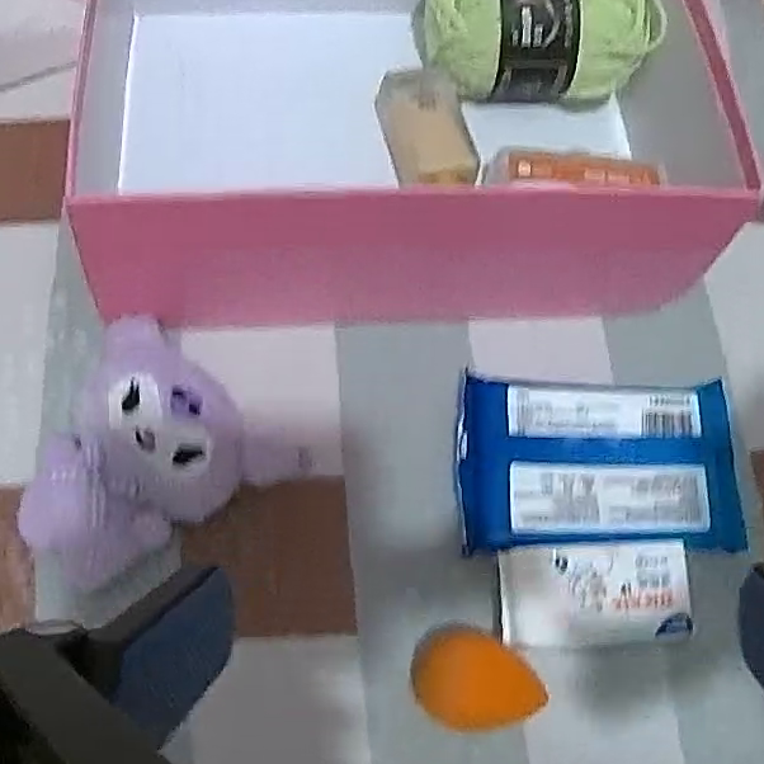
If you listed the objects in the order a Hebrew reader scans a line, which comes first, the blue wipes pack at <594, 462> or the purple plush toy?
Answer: The blue wipes pack
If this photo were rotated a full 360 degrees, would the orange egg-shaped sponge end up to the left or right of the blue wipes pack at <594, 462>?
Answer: Left
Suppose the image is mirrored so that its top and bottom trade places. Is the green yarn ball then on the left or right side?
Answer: Right
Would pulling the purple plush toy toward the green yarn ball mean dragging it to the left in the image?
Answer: No
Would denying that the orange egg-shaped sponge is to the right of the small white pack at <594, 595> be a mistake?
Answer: No
